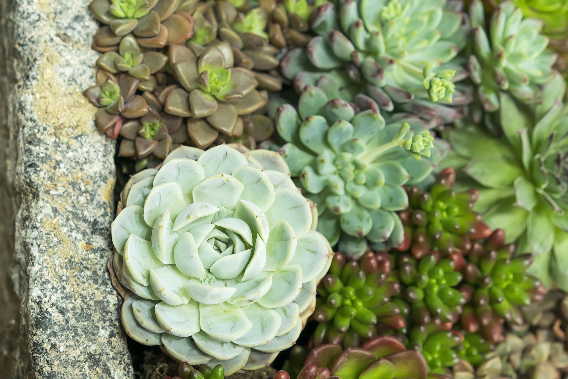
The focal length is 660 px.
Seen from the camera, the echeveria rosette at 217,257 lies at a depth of thirty-four centimetres.
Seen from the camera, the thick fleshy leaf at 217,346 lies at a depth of thirty-four centimetres.
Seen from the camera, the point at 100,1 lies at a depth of thirty-eight centimetres.
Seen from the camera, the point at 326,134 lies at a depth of forty centimetres.
